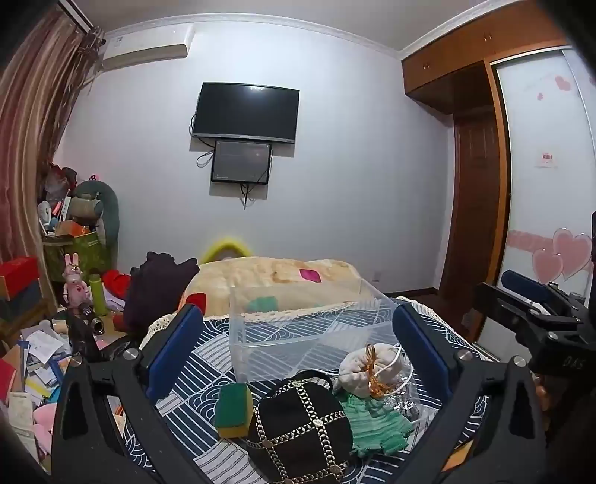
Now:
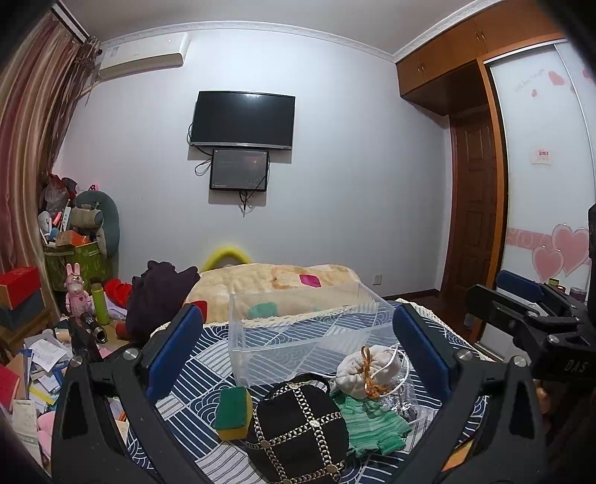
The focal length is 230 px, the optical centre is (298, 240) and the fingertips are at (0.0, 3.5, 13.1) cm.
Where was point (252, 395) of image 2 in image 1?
[253, 391]
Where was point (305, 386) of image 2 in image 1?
[308, 384]
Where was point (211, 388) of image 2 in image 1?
[210, 383]
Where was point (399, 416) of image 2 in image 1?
[401, 415]
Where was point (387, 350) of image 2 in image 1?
[391, 348]
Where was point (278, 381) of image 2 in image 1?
[279, 378]
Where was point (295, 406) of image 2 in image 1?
[298, 405]
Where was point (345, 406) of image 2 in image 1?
[347, 404]
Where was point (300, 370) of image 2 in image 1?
[302, 366]
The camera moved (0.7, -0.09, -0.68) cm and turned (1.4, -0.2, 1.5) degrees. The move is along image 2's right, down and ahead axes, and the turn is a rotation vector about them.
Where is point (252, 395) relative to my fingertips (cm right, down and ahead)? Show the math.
Match in image 1: (253, 391)
Lens distortion: too large to triangulate
Estimated depth ≈ 25.1 cm
Right of the camera ≈ -6.1 cm
Down from the camera ≈ 20.6 cm
From the fingertips = (right, down, depth) - fingertips = (-6.1, 20.6, 25.1) - (0.0, 3.5, 13.1) = (-6.1, 17.1, 12.0) cm
Between the fingers? no
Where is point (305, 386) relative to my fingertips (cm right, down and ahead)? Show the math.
Match in image 1: (308, 384)
Lens distortion: too large to triangulate
Estimated depth ≈ 19.5 cm
Right of the camera ≈ 0.7 cm
Down from the camera ≈ 14.5 cm
From the fingertips = (right, down, depth) - fingertips = (0.7, 14.5, 19.5) - (0.0, 3.5, 13.1) = (0.7, 11.0, 6.4) cm
Between the fingers? no
